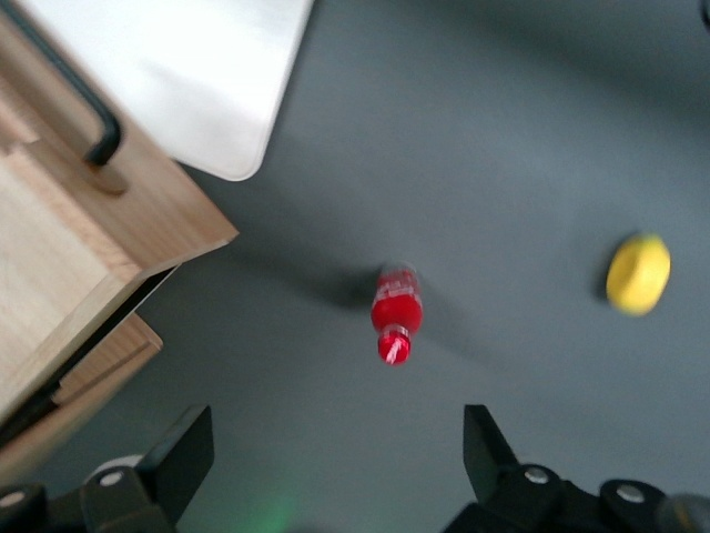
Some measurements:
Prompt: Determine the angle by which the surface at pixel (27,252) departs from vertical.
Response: 86°

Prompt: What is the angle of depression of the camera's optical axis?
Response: 73°

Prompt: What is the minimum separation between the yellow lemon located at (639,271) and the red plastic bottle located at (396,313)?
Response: 21.9 centimetres

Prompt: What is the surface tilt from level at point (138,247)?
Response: 86°

